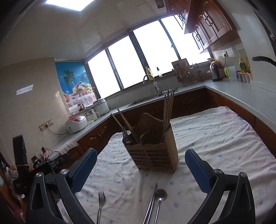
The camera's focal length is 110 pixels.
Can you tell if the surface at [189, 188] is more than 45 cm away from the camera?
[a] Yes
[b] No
b

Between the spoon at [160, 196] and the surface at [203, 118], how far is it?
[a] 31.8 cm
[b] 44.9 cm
b

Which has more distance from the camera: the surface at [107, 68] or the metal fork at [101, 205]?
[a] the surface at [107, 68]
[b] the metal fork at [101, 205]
a

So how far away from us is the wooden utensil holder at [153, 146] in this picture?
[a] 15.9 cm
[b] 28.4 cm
b

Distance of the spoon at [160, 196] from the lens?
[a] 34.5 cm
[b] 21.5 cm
b

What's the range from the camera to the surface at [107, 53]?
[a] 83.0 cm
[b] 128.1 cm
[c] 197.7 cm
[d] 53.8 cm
c

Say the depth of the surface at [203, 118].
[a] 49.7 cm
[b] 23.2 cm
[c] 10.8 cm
a

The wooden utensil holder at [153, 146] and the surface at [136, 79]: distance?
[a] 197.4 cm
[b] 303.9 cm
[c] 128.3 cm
a

